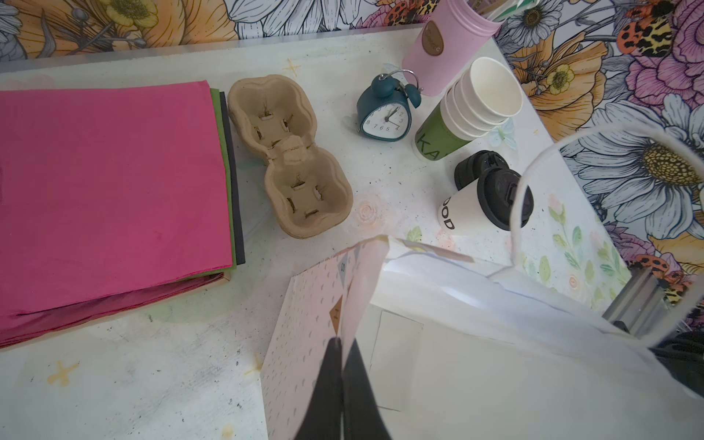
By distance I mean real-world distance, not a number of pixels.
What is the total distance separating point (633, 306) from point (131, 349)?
3.029ft

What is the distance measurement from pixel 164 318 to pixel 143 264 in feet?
0.239

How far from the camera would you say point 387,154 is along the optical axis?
1.461 feet

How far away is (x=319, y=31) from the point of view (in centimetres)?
49.5

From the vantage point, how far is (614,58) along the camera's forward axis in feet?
1.804

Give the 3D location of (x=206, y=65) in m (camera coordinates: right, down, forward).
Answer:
(-0.210, -0.210, 0.382)

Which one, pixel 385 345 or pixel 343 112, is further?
pixel 343 112

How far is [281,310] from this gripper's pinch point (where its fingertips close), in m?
0.225

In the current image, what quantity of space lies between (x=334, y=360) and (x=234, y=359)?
0.901 feet

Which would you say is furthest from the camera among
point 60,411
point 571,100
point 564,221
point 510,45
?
point 510,45

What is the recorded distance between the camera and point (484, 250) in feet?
1.502

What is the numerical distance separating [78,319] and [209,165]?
174mm

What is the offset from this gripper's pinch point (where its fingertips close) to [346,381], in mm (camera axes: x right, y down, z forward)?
(2, -5, -23)

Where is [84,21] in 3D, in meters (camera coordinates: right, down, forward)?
(-0.334, -0.229, 0.318)

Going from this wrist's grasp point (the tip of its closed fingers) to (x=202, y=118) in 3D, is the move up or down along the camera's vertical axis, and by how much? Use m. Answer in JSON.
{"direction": "up", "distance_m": 0.149}

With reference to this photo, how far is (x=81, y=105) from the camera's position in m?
0.253

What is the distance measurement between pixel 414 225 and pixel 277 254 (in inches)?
9.03

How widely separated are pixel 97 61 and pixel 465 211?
1.870 feet

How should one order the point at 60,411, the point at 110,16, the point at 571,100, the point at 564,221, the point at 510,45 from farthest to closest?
1. the point at 510,45
2. the point at 571,100
3. the point at 564,221
4. the point at 110,16
5. the point at 60,411

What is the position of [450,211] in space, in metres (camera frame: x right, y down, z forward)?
(0.177, -0.001, 0.410)

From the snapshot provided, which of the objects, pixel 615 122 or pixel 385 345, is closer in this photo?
pixel 385 345

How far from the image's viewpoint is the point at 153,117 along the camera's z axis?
0.883 ft

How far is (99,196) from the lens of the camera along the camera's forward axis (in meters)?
0.250

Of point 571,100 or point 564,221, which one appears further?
point 571,100

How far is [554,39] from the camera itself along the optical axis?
0.623 metres

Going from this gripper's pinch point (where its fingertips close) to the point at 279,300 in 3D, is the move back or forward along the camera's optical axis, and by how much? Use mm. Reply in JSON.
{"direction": "forward", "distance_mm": 230}

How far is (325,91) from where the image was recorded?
1.442 feet
